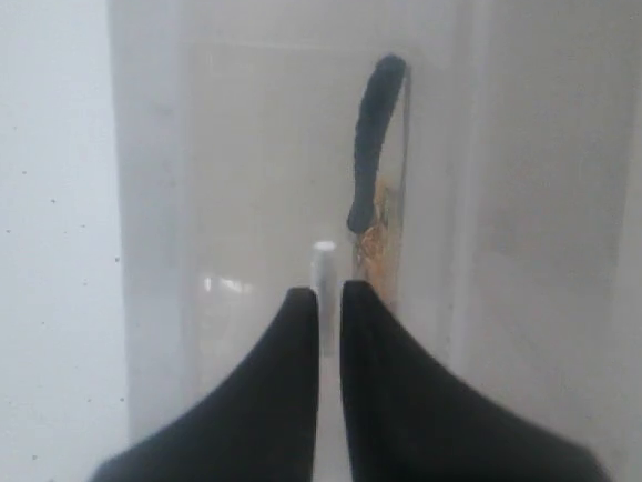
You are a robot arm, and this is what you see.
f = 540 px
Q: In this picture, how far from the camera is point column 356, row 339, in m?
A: Around 0.094 m
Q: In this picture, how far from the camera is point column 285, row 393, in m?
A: Around 0.080 m
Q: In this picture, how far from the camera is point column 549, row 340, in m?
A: Around 0.162 m
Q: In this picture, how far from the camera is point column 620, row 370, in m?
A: Around 0.163 m
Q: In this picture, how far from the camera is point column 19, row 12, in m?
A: Around 0.345 m
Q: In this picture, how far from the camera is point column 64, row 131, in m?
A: Around 0.366 m
